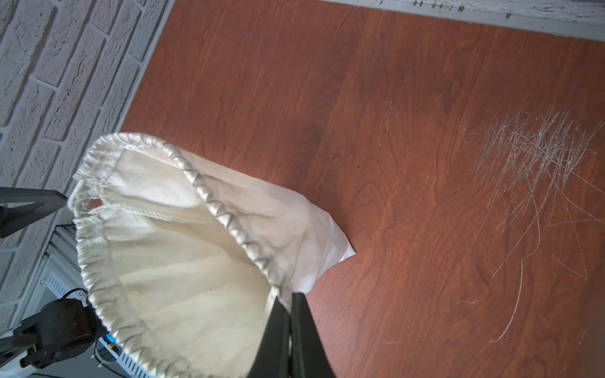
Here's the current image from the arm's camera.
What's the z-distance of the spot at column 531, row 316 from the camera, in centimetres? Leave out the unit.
28.7
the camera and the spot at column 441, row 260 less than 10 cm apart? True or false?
False
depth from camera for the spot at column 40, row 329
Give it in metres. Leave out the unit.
0.343
